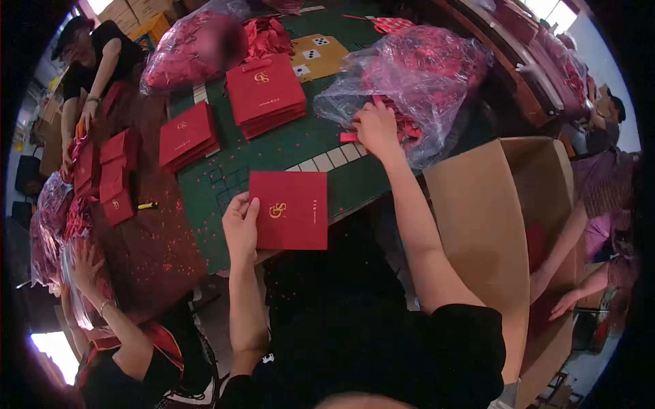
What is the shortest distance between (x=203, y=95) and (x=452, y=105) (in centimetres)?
59.7

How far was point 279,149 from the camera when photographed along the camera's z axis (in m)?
0.41

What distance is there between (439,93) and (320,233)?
16.58 inches

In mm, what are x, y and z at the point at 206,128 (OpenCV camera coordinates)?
(-251, -160, 361)

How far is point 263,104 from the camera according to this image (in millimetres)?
370

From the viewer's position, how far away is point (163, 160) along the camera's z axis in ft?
1.14

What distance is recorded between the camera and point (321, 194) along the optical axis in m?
0.38

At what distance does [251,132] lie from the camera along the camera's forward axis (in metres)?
0.41

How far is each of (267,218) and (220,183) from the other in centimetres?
13.6

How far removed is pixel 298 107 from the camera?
0.40 m

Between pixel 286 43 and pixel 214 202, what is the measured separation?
445 millimetres

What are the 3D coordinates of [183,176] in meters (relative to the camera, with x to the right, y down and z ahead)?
(-0.326, -0.064, 0.390)

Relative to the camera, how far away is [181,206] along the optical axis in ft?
1.24

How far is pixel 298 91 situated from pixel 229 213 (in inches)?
11.04

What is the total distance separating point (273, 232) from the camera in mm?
359

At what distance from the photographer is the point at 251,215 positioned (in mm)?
337

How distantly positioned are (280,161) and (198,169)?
0.19 metres

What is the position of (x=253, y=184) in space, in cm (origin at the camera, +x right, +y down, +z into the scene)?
(-13.2, -3.7, 36.1)
